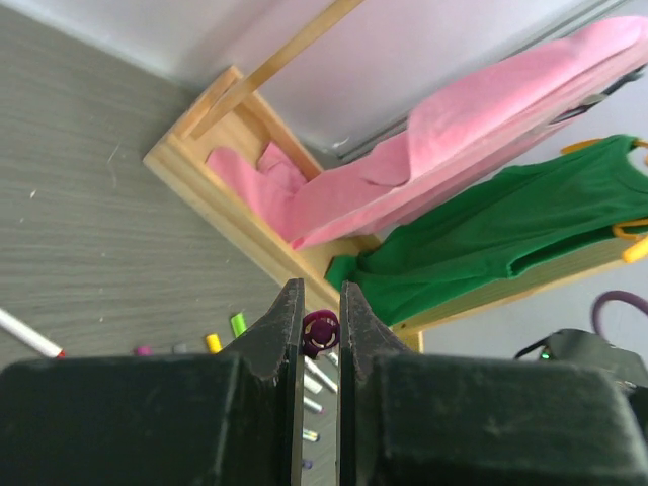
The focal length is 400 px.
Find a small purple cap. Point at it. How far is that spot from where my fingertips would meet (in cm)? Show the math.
Where the fingertips would meet: pixel (318, 289), depth ≈ 14.9 cm
Small purple cap: pixel (320, 331), depth ≈ 12.3 cm
Forward = object depth − fingertip depth = 12.3 − 14.9 = -2.6 cm
Right of the fingertips ≈ 0.1 cm
Down from the fingertips ≈ 1.0 cm
Distance = √(forward² + right² + down²) = √((-2.6)² + 0.1² + 1.0²) = 2.8 cm
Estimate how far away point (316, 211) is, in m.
0.523
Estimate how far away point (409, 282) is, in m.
0.587
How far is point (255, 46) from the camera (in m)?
0.577
